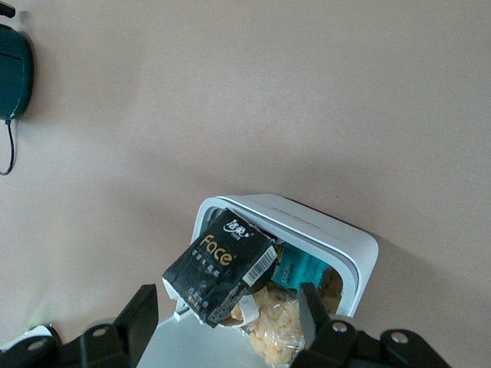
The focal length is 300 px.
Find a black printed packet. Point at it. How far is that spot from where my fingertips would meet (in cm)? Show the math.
Where the fingertips would meet: pixel (227, 293), depth ≈ 16.4 cm
Black printed packet: pixel (221, 267), depth ≈ 20.3 cm
Ahead = object depth − fingertip depth = 20.3 − 16.4 = 3.9 cm
Right of the fingertips ≈ -0.7 cm
Down from the fingertips ≈ -0.3 cm
Straight-line distance = √(ahead² + right² + down²) = √(3.9² + (-0.7)² + (-0.3)²) = 4.0 cm
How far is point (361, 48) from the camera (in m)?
0.30
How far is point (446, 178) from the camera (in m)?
0.27
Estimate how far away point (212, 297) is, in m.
0.19
